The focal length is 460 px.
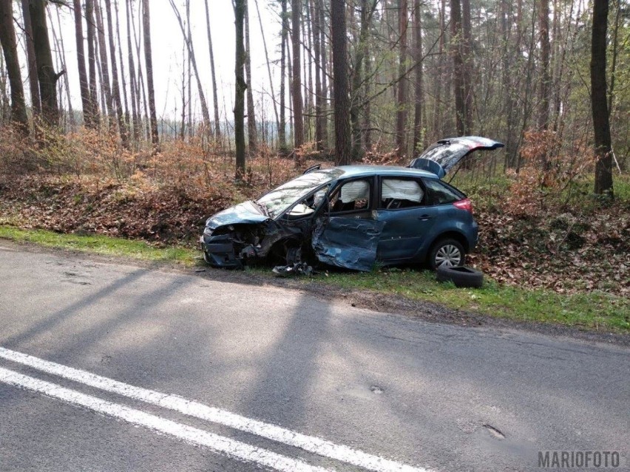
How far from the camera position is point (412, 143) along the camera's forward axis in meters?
22.2

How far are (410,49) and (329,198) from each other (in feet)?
62.0

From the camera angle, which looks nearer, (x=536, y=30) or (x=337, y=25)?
(x=337, y=25)

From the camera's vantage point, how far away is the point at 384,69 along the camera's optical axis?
1614 cm

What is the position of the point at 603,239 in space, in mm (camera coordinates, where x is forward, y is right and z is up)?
(9586, 6043, -77)

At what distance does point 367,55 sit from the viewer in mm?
17125

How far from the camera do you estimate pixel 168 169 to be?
40.1 ft

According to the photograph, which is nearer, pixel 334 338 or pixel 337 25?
pixel 334 338

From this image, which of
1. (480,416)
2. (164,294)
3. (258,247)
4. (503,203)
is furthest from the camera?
(503,203)

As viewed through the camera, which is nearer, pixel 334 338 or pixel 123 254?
pixel 334 338

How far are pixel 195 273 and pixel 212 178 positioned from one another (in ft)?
18.0

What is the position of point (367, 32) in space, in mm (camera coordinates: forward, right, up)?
(15055, 1713, 6708)

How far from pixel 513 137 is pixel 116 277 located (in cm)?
1478

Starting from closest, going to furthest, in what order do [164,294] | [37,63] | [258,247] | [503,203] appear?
[164,294]
[258,247]
[503,203]
[37,63]

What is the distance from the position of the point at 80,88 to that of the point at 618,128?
83.4 ft

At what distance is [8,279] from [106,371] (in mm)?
3857

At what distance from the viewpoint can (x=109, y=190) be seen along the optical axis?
13.5 metres

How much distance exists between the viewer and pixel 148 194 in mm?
12555

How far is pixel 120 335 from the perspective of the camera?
15.1 ft

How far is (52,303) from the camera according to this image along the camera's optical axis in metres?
5.53

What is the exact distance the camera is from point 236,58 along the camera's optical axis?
552 inches

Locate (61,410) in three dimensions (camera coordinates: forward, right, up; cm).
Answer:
(322, -178, -123)

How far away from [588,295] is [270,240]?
5.19m
